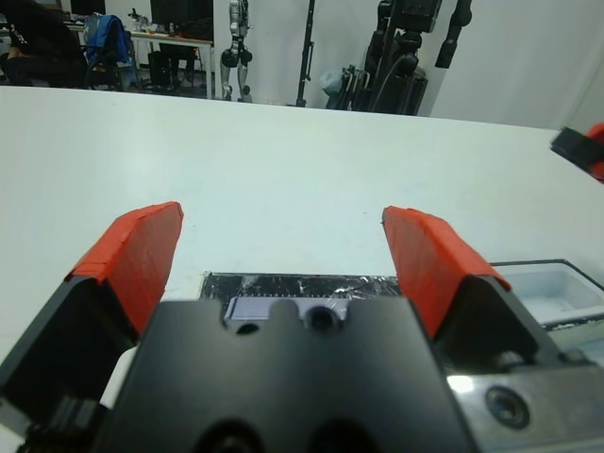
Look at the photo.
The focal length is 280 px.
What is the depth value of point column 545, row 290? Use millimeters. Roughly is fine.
176
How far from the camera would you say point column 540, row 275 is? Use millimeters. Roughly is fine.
172
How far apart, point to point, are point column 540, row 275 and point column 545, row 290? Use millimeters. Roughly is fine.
14
